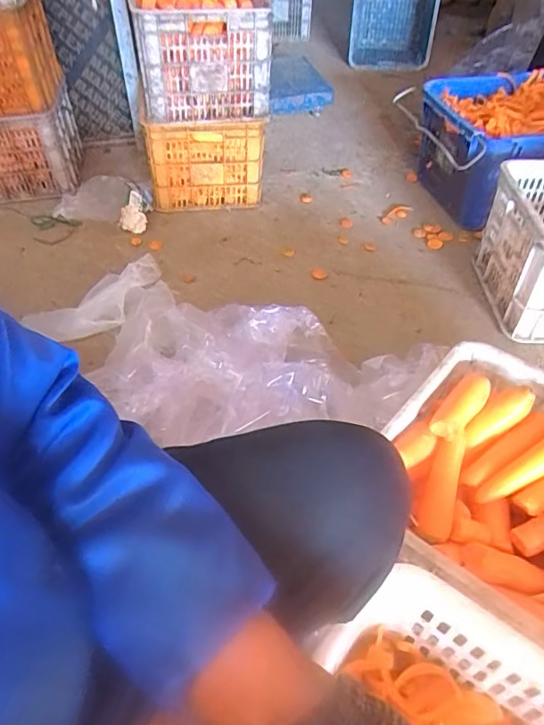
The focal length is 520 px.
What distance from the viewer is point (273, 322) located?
0.970 meters

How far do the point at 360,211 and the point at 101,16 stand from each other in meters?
1.191

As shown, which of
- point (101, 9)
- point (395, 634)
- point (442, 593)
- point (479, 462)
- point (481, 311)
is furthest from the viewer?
point (101, 9)

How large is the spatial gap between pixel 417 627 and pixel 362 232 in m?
1.167

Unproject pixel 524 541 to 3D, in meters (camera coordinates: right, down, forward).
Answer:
(0.314, 0.223, 0.658)

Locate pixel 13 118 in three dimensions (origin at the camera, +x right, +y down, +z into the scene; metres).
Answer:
(-0.775, -0.732, 1.533)

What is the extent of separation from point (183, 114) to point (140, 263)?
457mm

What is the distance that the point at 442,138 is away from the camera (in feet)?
4.740

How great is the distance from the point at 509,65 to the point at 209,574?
2.240 metres

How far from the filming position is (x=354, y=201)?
164.5 cm

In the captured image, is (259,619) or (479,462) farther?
(479,462)

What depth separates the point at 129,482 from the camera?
1.103 ft

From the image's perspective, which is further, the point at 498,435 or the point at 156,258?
the point at 156,258

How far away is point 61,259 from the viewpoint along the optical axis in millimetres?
1507

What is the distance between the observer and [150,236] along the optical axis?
1494mm

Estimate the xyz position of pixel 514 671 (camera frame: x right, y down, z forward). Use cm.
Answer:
(22.7, 28.9, 49.9)

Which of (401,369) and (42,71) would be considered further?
(42,71)

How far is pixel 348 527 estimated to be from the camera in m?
0.412

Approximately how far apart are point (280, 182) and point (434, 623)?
5.141 feet

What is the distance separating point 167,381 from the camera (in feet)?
2.968

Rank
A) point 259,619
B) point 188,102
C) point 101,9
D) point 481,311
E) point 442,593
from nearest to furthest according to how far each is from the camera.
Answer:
1. point 259,619
2. point 442,593
3. point 481,311
4. point 188,102
5. point 101,9

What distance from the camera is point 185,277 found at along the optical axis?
1.381 meters

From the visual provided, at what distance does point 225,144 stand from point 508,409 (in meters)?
1.160
